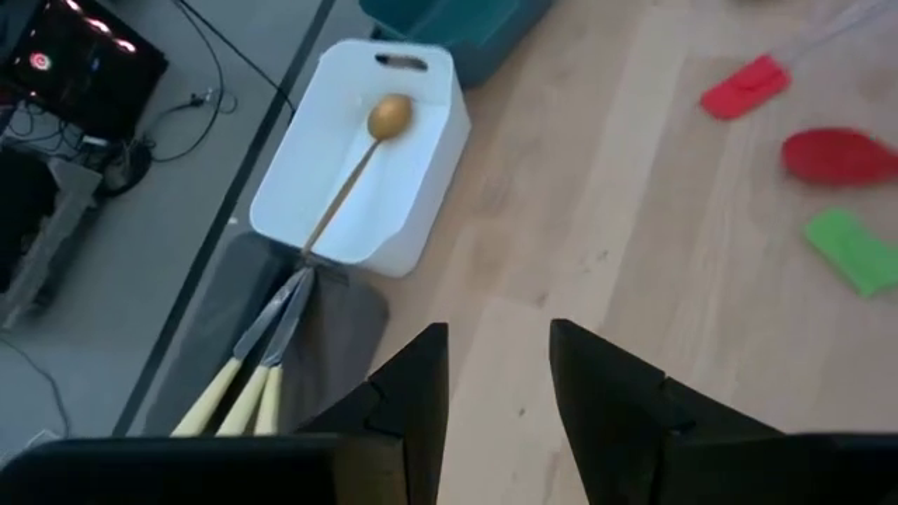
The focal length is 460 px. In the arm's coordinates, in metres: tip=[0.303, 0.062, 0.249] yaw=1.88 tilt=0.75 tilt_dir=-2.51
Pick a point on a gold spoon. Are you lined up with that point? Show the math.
Gold spoon: pixel (390, 115)
Spot straight below the gripper: (564, 398)
Gap right in the picture ≈ -0.143 m
Gap up in the picture ≈ 0.267 m
Picture right, in the arm's axes = (cos(yaw), sin(yaw)) = (cos(1.88), sin(1.88)) = (-0.304, 0.953)
Picture up, in the arm's axes = (-sin(yaw), cos(yaw)) = (-0.953, -0.304)
Move = gap right * picture right + gap up * picture up = -0.143 * (-0.304, 0.953) + 0.267 * (-0.953, -0.304) = (-0.211, -0.217) m
Goal = tip + move = (0.303, 0.062) + (-0.211, -0.217) = (0.092, -0.155) m
Length of the move = sqrt((-0.211)^2 + (-0.217)^2) = 0.303 m
Lined up (within 0.02 m)? 0.303 >= 0.02, so no
